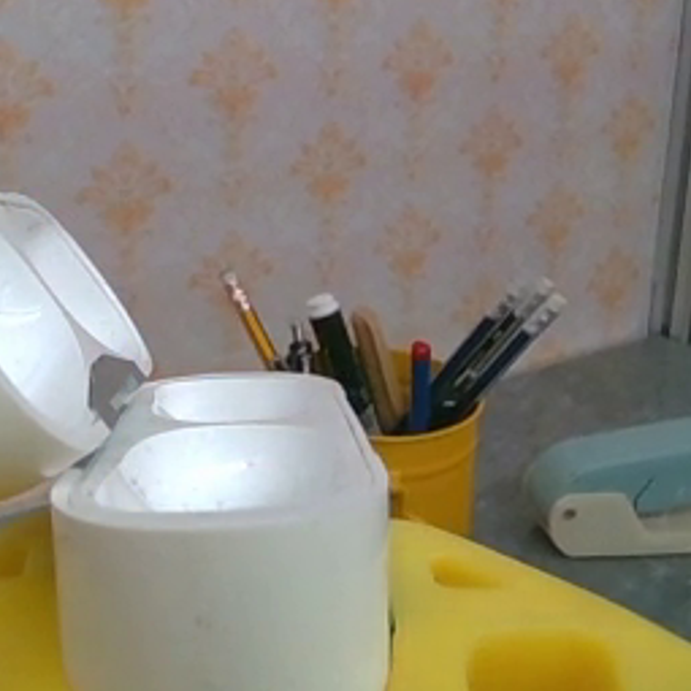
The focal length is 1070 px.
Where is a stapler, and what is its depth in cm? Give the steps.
Location: (684, 480)
Edge pixels: (672, 420), (678, 550)
Size in pixels = sqrt((678 - 672)^2 + (550 - 420)^2) = 130 px
Actual size ≈ 6.5 cm
Depth = focal length * actual size / size in pixels = 1070 * 6.5 / 130 = 53.5 cm
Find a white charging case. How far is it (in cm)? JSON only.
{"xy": [223, 624], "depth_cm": 5.8}
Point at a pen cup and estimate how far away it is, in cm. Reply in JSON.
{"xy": [432, 462], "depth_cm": 42.1}
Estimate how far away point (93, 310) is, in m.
0.099
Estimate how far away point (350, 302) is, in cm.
71.6
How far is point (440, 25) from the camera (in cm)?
70.8
